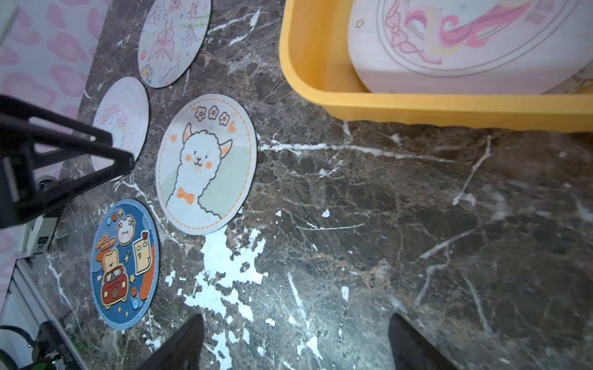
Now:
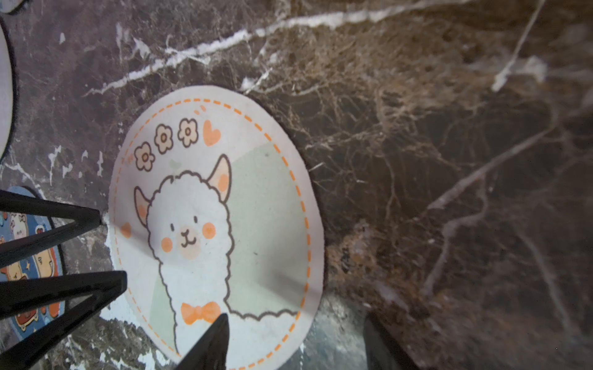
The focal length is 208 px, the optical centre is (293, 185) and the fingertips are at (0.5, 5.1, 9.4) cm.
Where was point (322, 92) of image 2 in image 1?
[366, 186]
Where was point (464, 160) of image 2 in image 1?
[438, 235]
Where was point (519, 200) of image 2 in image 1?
[464, 259]
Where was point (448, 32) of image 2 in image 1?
[432, 173]
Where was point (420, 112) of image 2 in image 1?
[418, 207]
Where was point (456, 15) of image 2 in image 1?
[436, 166]
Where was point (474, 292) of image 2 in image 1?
[442, 306]
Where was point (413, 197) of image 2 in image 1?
[412, 250]
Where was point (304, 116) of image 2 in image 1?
[355, 196]
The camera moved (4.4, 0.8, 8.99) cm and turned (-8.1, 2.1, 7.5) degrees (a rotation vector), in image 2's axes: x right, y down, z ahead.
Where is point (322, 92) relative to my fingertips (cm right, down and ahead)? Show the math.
Match in image 1: (366, 186)
Lens distortion: small, but non-square pixels can throw off triangulation
Depth ~ 10.1 cm
Right of the camera ~ 1.4 cm
Down from the camera ~ -4.2 cm
From the fingertips = (right, down, depth) - fingertips = (1.4, -4.2, 10.1) - (0.5, 5.1, 9.4) = (0.9, -9.3, 0.7) cm
Between the fingers? no
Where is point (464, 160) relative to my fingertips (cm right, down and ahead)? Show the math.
Match in image 1: (438, 235)
Lens distortion: small
Corrected for the turn = (438, 235) rotated by (8.1, -2.1, -7.5) degrees = (428, 186)
Parallax in x = 428 - 464 = -36 px
Pixels from centre = 428 - 293 = 135 px
Depth = (focal length * move right - pixels from centre * move ahead) / parallax = (208 * 4.4 - 135 * 8.99) / (-36) = (915.2 - 1213.65) / (-36) = -298.45 / (-36) = 8.3 cm
Right of the camera = (x - centre x) * depth / focal length = (464 - 293) * 8.3 / 208 = 6.8 cm
Down from the camera = (y - centre y) * depth / focal length = (160 - 185) * 8.3 / 208 = -1.0 cm
From the fingertips = (right, down, depth) - fingertips = (6.8, -1.0, 8.3) - (0.5, 5.1, 9.4) = (6.3, -6.1, -1.1) cm
Between the fingers? no
